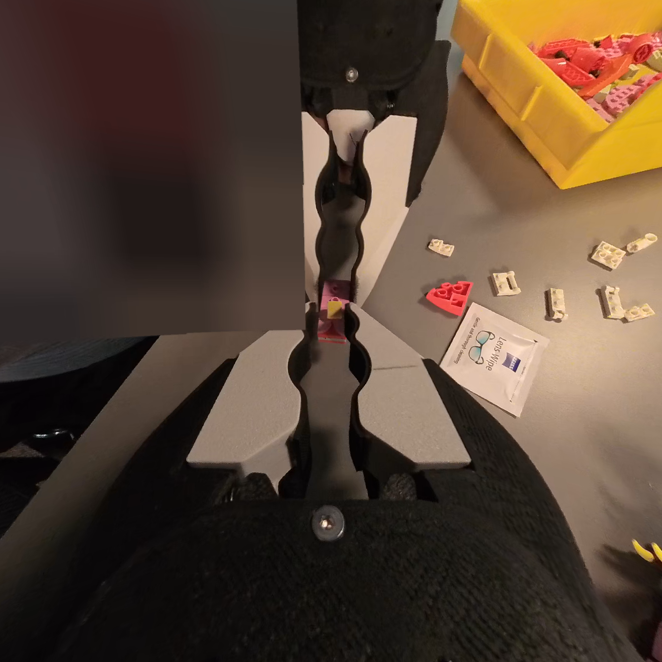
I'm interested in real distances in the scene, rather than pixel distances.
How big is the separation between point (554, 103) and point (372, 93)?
0.498 ft

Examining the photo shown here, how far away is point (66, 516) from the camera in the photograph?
14.4 centimetres

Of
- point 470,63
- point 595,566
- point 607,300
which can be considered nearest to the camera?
point 595,566

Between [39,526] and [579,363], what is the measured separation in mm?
312

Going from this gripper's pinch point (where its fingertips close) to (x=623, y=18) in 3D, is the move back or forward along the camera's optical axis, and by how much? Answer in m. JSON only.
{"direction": "forward", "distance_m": 0.138}

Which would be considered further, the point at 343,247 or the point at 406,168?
the point at 343,247

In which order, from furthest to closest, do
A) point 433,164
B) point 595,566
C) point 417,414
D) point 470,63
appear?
point 470,63, point 433,164, point 595,566, point 417,414

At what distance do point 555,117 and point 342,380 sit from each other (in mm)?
234

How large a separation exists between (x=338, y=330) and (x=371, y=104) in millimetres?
114

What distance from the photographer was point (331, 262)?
0.203m

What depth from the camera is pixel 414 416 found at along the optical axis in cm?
7.5

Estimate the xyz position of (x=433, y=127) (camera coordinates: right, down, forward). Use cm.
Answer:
(4.9, -9.7, 13.3)

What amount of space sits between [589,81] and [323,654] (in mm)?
428

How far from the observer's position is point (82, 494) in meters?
0.148

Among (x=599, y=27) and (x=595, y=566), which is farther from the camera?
(x=599, y=27)

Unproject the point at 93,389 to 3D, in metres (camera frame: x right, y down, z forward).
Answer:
(-0.225, 0.055, 0.263)

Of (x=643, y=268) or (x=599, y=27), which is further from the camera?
(x=599, y=27)

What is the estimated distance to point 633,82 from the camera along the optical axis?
0.264m

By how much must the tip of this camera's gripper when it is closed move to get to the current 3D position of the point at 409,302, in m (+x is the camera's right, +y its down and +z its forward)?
(0.053, -0.006, 0.035)

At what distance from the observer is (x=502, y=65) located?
8.72 inches

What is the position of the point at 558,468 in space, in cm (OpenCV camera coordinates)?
(12.0, 7.3, 14.7)

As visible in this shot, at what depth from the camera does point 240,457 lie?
2.57 inches

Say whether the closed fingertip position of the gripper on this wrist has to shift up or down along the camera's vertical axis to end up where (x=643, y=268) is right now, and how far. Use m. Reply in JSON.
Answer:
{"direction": "up", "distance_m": 0.030}

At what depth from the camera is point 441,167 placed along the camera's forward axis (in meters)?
0.238

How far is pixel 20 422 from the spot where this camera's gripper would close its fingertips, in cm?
32.2

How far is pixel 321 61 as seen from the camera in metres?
0.128

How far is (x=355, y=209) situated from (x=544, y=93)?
0.151 metres
